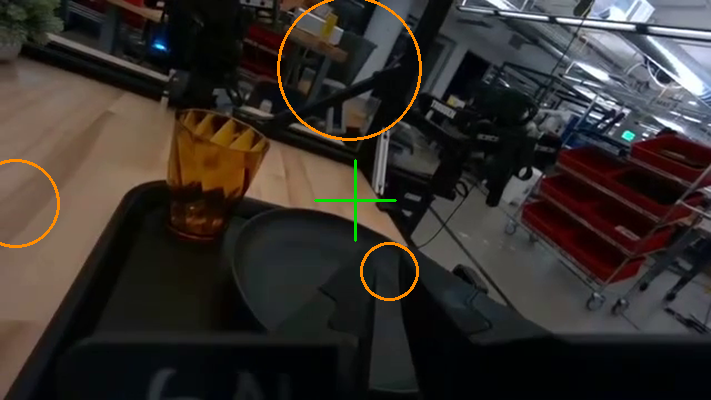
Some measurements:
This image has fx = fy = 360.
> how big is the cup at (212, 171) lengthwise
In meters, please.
About 0.127 m
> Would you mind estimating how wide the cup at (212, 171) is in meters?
About 0.075 m
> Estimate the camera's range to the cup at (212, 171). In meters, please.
About 0.334 m
